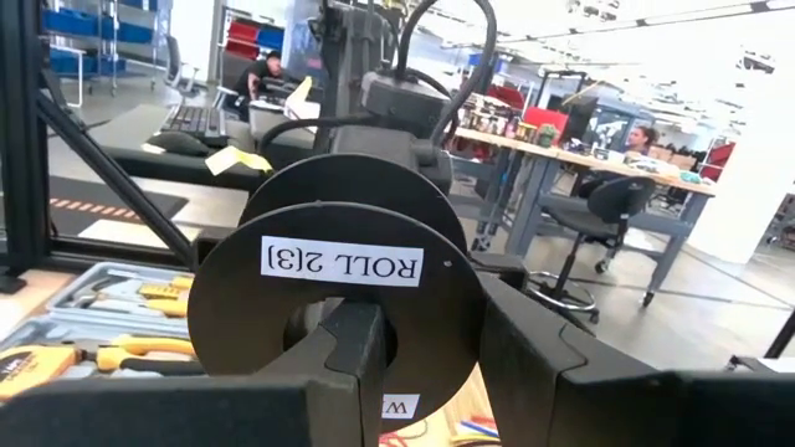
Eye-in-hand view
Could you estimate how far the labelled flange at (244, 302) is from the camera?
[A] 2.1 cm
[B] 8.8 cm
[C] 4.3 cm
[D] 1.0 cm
B
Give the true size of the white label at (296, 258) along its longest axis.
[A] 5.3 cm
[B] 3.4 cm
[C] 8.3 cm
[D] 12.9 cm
B
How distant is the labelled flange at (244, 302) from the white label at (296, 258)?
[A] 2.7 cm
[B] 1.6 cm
B
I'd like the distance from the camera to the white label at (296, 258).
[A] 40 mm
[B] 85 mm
B
